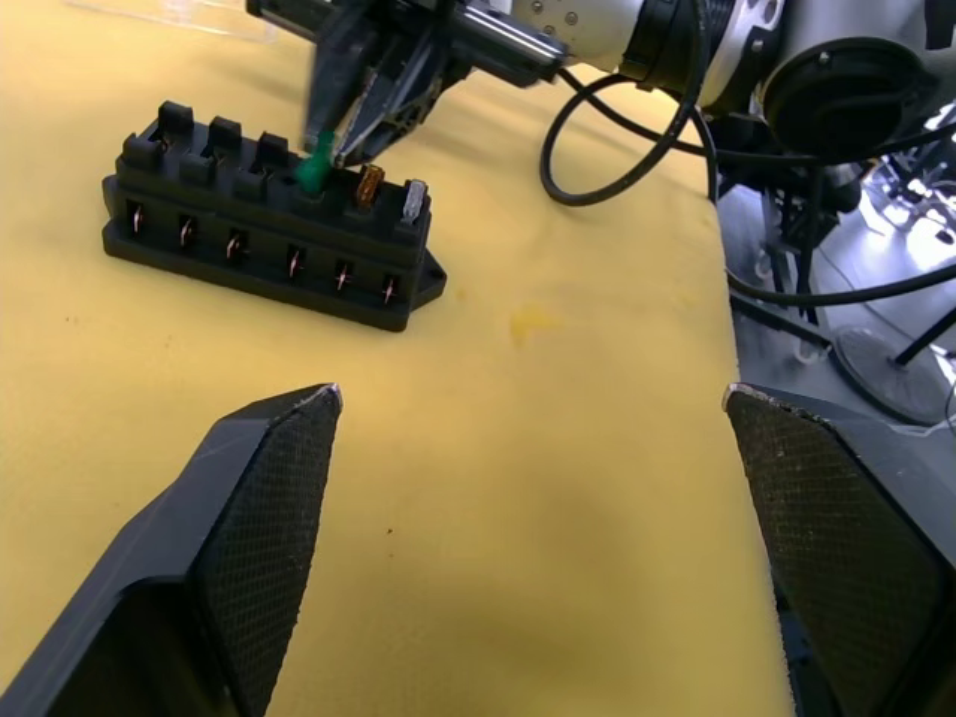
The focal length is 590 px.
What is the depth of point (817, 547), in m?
0.08
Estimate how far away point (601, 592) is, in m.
0.15
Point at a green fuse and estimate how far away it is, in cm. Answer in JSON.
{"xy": [314, 171], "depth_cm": 17.9}
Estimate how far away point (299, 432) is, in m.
0.08
